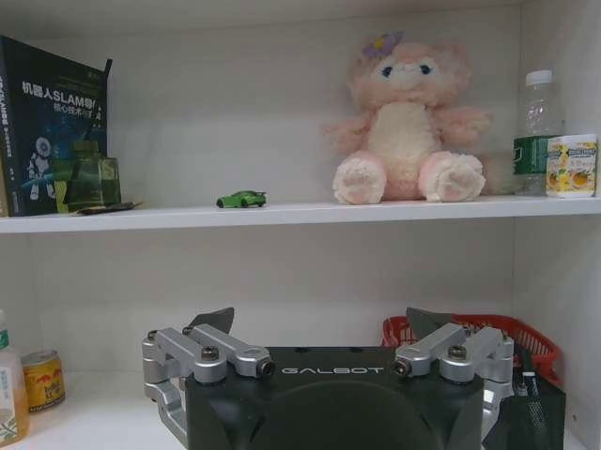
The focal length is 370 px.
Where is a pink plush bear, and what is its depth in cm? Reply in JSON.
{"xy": [404, 84], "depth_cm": 54.9}
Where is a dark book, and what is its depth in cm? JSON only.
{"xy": [51, 93], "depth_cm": 58.8}
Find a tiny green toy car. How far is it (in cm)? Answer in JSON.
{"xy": [245, 199], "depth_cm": 52.6}
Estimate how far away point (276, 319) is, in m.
0.733
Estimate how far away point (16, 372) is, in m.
0.565
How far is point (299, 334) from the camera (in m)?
0.734
